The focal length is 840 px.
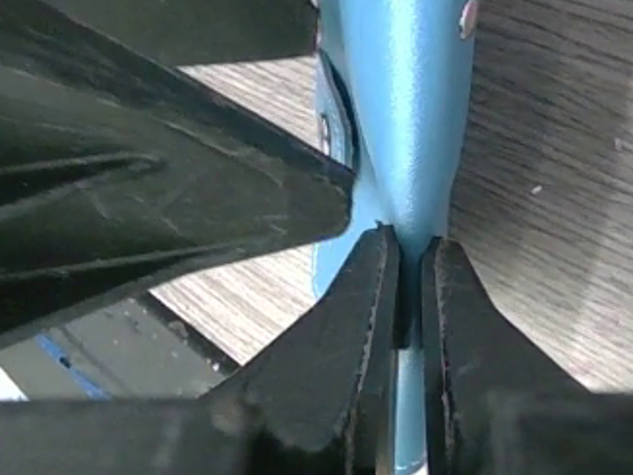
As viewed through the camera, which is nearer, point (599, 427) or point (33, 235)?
point (599, 427)

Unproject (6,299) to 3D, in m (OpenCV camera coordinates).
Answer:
(-0.047, 0.009, 0.138)

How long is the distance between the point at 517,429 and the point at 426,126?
96 millimetres

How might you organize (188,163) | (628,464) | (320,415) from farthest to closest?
(188,163) > (320,415) > (628,464)

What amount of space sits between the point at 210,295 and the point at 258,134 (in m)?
0.17

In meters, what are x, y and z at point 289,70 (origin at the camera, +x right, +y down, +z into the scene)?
(-0.007, -0.047, 0.235)

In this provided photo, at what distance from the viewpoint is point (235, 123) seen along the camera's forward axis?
132 millimetres

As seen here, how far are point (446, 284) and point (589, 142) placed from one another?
0.243 ft

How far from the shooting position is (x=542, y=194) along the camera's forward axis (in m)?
0.18

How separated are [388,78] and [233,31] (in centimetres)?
6.1

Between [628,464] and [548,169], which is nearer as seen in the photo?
[628,464]

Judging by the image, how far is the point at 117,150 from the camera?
12.7cm

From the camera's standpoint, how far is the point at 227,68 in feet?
0.84

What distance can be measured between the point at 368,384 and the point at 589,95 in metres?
0.11

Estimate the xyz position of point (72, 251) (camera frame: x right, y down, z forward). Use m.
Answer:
(-0.038, 0.002, 0.138)

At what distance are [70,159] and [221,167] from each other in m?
0.02

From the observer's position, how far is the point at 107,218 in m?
0.14

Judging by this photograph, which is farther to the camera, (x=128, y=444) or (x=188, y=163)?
(x=188, y=163)

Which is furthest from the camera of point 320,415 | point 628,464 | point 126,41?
point 126,41

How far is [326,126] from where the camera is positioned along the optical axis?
0.16m

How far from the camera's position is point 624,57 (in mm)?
159

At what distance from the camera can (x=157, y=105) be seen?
123 millimetres

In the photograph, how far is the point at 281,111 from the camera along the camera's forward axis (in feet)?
0.80
